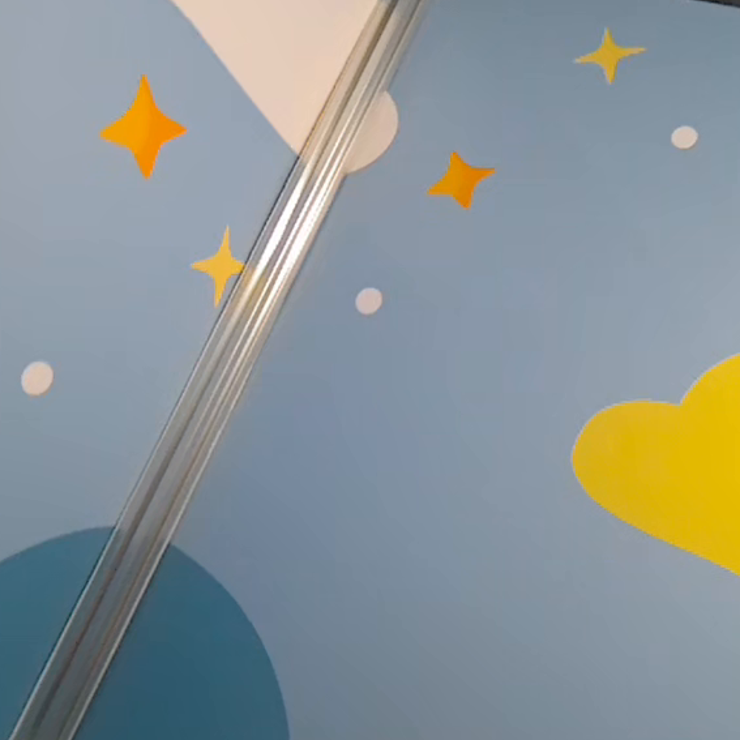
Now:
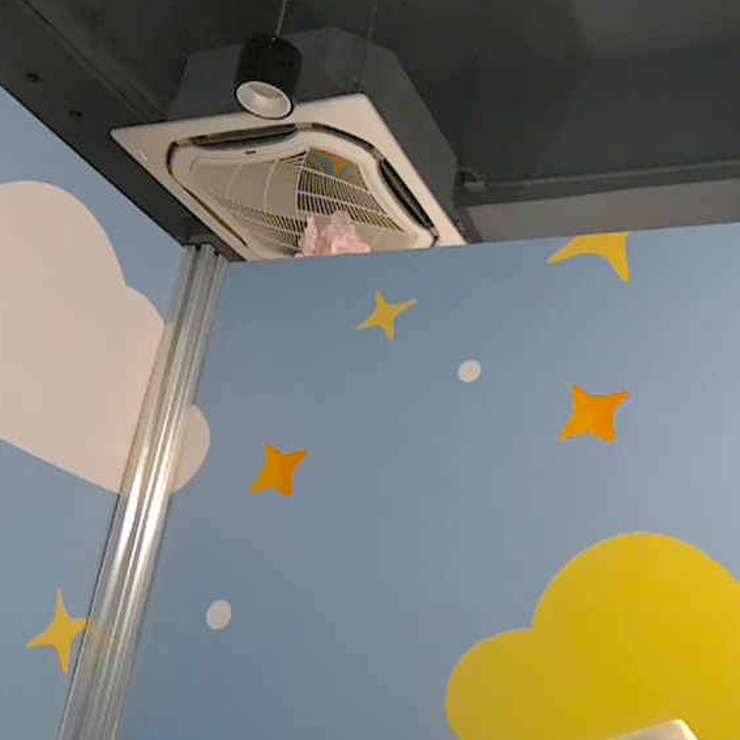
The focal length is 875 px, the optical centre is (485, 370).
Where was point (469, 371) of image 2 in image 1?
[683, 136]
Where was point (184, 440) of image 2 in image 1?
[371, 124]
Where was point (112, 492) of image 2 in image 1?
[294, 151]
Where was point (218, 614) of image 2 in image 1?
[368, 299]
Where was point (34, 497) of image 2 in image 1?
[231, 123]
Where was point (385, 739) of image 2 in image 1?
[508, 456]
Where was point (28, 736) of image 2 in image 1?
[177, 345]
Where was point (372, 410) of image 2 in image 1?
[569, 147]
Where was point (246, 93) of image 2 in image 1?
out of view
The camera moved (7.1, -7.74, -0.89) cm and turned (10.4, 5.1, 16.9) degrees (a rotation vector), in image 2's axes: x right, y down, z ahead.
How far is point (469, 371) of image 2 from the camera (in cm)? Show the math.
Same point in image 1: (683, 136)
Lens distortion: small, but non-square pixels can throw off triangulation
Depth: about 75.7 cm
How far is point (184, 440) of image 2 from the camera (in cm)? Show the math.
Same point in image 1: (371, 124)
Lens distortion: small, but non-square pixels can throw off triangulation
Depth: about 82.8 cm
